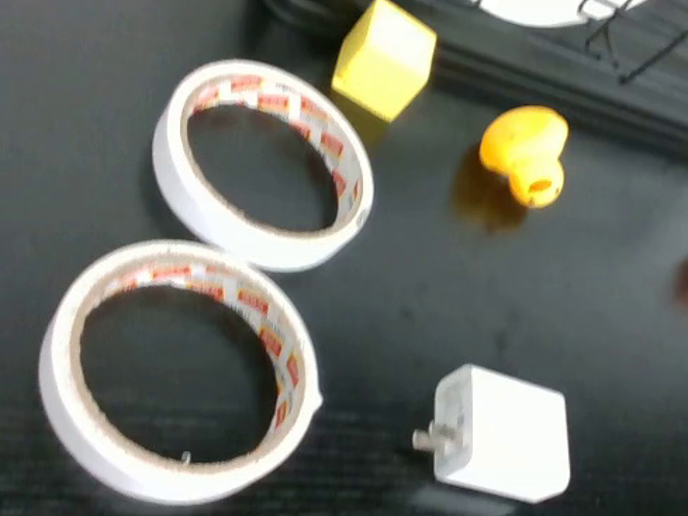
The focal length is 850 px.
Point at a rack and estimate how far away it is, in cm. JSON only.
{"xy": [633, 72], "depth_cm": 56.0}
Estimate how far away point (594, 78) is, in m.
0.557
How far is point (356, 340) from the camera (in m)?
0.374
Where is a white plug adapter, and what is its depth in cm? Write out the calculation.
Pixel: (501, 435)
Edges: (434, 418), (569, 451)
Size in pixels = √((569 - 434)² + (451 - 418)²) = 139 px
Actual size ≈ 6.1 cm
Depth = focal length × actual size / size in pixels = 850 × 6.1 / 139 = 37.3 cm
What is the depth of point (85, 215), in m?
0.326
